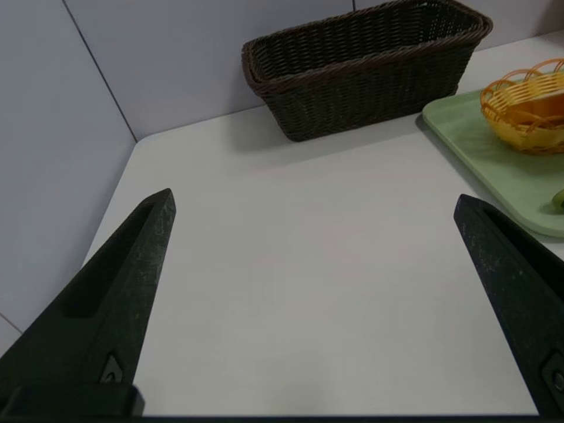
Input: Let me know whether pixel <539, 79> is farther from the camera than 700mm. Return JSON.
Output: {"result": false}
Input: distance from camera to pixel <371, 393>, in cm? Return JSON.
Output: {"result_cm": 24.1}
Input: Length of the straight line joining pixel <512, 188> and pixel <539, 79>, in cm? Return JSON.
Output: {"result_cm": 15.1}
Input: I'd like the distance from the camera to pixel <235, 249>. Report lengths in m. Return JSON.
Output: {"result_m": 0.378}
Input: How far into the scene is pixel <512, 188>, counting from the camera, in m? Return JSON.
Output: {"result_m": 0.350}
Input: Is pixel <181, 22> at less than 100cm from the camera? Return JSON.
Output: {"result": true}
